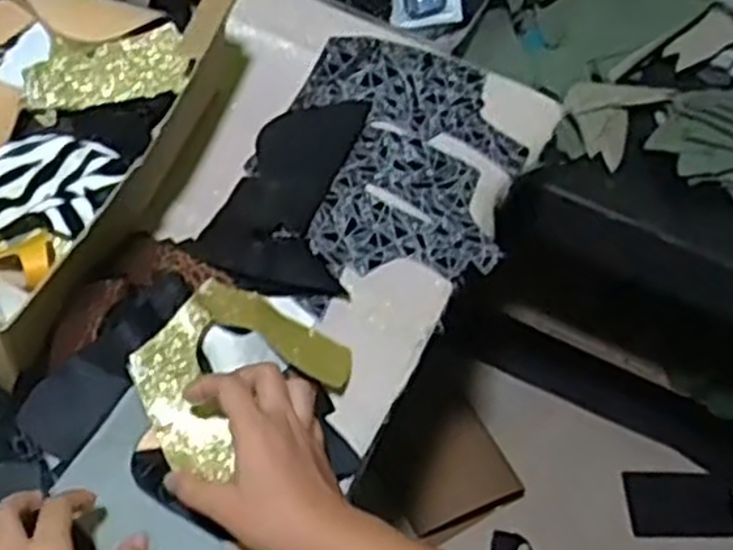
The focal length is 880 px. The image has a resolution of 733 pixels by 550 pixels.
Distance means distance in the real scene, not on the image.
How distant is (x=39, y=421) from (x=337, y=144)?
324mm

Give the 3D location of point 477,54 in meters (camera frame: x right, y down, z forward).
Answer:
(0.105, -0.218, 0.961)

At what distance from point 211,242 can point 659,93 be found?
51.2cm

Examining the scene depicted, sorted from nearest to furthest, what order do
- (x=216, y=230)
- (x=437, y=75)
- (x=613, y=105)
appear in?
(x=216, y=230) → (x=437, y=75) → (x=613, y=105)

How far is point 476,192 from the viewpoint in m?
0.73

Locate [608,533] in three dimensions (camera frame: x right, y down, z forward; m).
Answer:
(0.362, 0.397, 1.390)

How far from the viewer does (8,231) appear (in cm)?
56.8

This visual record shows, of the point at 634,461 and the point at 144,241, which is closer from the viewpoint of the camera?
the point at 144,241

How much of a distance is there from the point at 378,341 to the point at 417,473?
2.619 ft

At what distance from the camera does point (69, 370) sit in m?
0.55

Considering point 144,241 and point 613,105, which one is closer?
point 144,241

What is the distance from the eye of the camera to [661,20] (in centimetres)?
97.5

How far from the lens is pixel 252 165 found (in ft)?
2.29

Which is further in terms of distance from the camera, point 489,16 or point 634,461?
point 634,461

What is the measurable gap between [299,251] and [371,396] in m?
0.12

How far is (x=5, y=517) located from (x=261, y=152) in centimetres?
36.1

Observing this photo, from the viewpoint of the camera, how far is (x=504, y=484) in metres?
1.39

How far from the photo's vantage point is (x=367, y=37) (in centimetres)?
76.1

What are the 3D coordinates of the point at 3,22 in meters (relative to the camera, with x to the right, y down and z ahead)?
(-0.263, -0.183, 0.628)

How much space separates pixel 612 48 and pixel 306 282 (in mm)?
493

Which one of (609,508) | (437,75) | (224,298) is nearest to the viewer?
(224,298)

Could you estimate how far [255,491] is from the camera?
1.556ft

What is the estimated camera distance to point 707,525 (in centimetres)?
148.2
